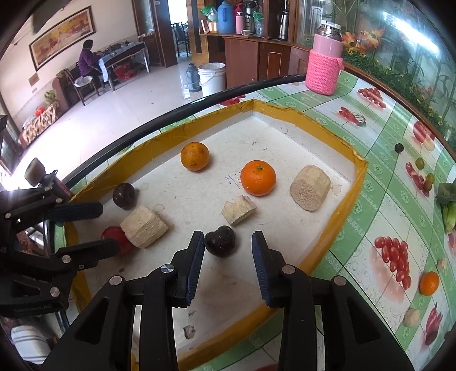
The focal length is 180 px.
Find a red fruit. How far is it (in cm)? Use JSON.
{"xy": [114, 234], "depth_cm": 12.9}
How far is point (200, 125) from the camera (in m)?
0.21
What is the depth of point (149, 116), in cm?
166.7
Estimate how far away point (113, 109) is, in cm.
191.9
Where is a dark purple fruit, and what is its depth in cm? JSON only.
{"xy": [221, 241], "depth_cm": 13.5}
